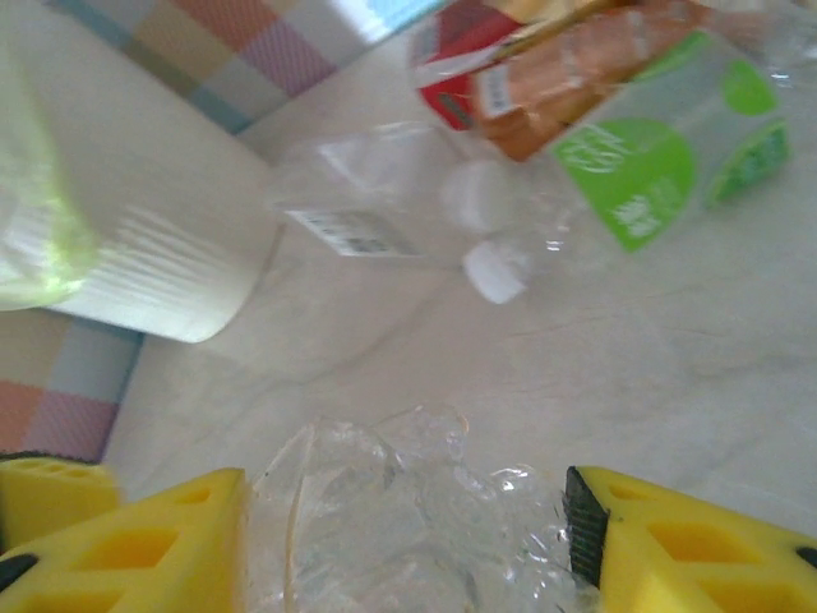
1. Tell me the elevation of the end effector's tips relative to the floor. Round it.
approximately 15 cm
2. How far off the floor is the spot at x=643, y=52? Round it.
approximately 5 cm
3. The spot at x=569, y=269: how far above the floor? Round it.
approximately 0 cm
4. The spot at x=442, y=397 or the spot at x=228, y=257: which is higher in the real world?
the spot at x=228, y=257
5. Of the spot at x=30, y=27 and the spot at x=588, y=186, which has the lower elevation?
the spot at x=588, y=186
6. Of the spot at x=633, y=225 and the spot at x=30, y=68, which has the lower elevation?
the spot at x=633, y=225
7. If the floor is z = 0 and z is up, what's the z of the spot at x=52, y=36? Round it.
approximately 22 cm
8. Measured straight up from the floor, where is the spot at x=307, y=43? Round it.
approximately 4 cm
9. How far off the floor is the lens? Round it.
approximately 23 cm
